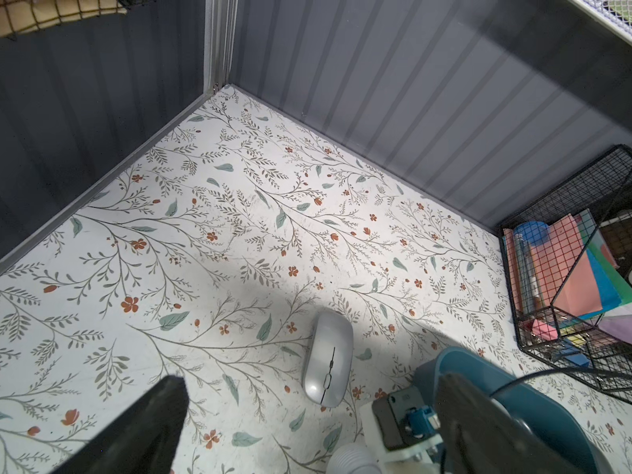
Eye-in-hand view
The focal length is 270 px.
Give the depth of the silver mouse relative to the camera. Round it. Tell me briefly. From the lens, the silver mouse is about 33 centimetres away.
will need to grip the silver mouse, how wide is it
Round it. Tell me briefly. A gripper closing on the silver mouse needs an opening of about 5 centimetres.
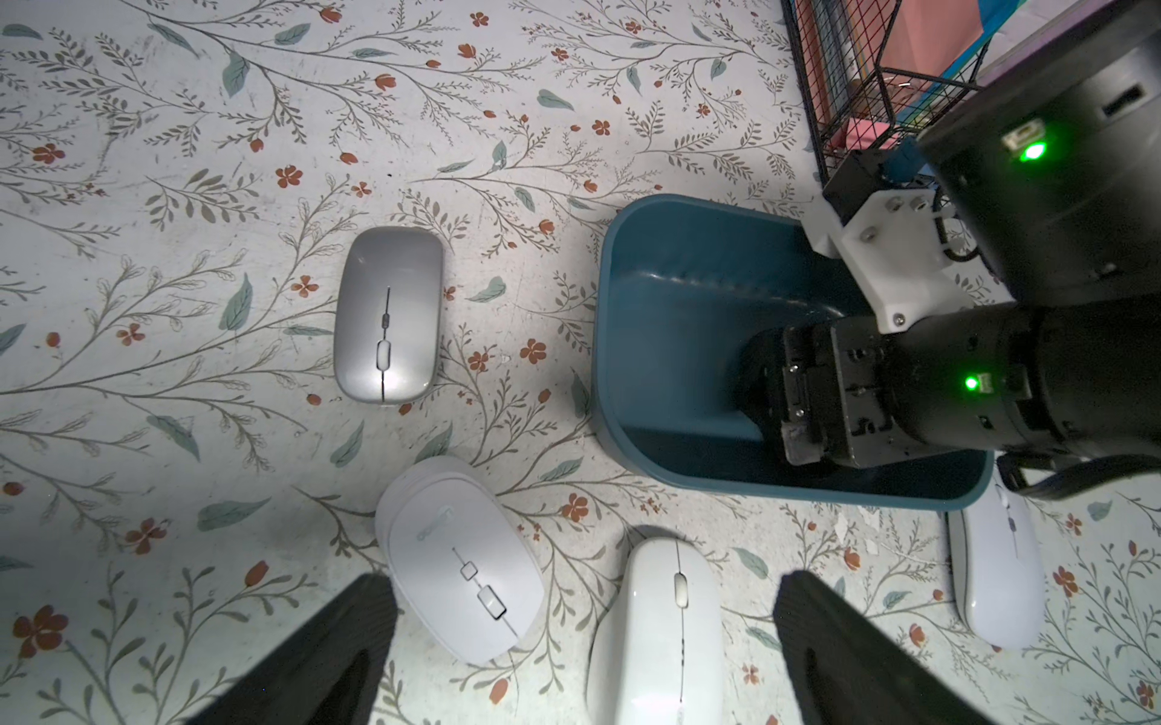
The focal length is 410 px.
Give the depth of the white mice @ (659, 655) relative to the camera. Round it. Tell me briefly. From the lens, the white mice @ (659, 655) is about 20 centimetres away.
